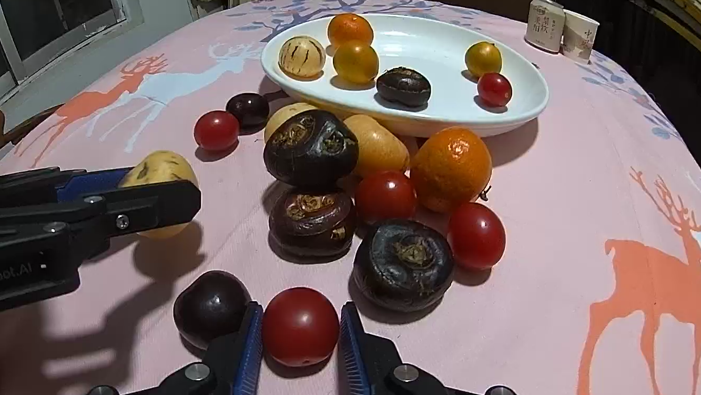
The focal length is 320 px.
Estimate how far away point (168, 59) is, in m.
0.372
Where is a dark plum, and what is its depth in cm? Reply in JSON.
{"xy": [210, 308], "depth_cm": 11.7}
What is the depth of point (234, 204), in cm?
18.5
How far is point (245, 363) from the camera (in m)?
0.087
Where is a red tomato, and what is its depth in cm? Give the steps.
Pixel: (300, 327)
Endpoints: (300, 287), (300, 368)
Span in pixels = 368 - 287 = 81 px
Real span ≈ 3.0 cm
Distance = focal length · real span / span in pixels = 320 · 3.0 / 81 = 11.9 cm
